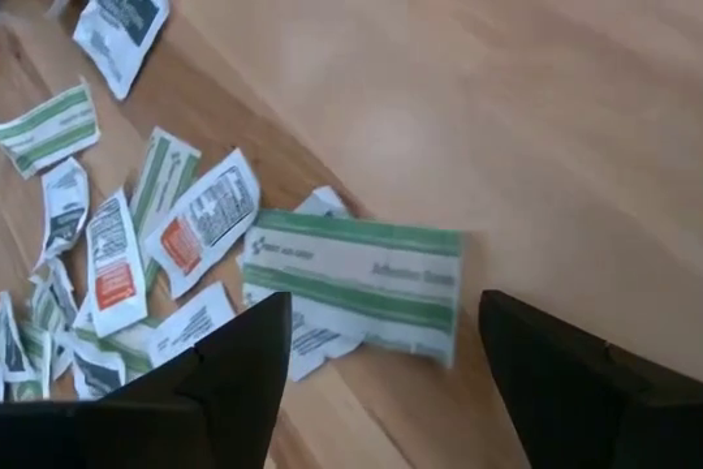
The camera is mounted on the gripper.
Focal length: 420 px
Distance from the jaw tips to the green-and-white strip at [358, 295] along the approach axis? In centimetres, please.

1.7 cm

